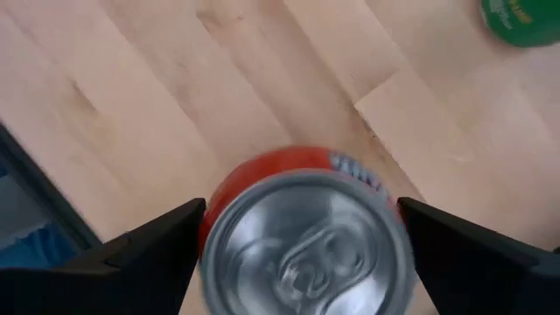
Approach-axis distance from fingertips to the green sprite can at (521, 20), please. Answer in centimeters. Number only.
7.8
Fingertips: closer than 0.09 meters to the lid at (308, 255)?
yes
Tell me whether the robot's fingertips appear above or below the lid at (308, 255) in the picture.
above
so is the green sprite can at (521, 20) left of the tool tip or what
no
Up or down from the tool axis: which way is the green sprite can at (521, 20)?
up
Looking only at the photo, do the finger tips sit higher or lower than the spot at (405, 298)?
higher
